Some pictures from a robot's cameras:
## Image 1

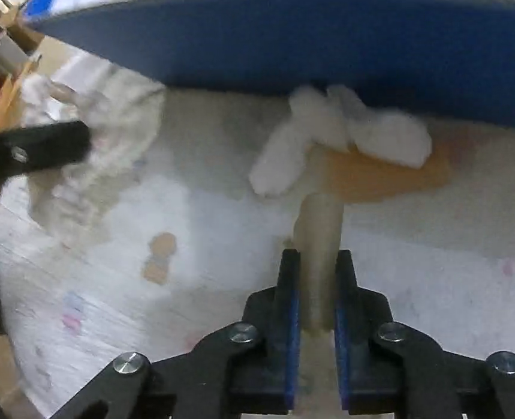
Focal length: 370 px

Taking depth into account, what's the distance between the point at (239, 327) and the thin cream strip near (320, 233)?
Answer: 48 mm
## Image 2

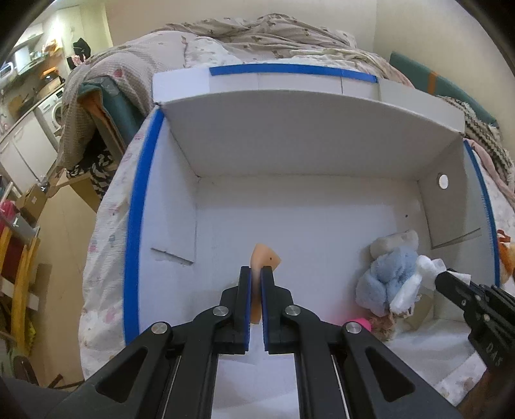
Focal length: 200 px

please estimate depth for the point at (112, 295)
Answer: 201 mm
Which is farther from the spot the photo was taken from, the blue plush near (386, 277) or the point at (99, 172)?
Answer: the point at (99, 172)
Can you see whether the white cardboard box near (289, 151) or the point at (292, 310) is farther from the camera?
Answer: the white cardboard box near (289, 151)
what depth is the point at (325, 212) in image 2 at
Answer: 223 mm
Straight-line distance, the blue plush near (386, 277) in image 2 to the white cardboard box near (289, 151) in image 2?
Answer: 164 mm
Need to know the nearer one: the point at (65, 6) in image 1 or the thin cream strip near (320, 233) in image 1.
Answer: the thin cream strip near (320, 233) in image 1
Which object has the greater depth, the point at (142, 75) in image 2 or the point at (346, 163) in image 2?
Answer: the point at (142, 75) in image 2
